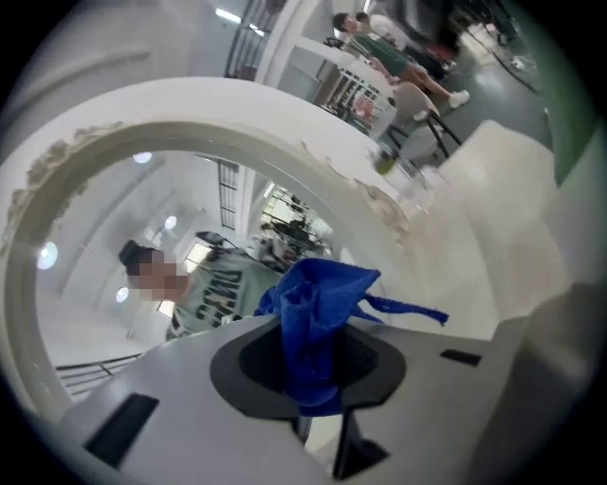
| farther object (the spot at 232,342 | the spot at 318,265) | the spot at 318,265 |
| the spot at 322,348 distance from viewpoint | 8.0 cm |
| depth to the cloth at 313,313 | 8.3 cm |
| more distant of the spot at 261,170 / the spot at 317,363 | the spot at 261,170 |
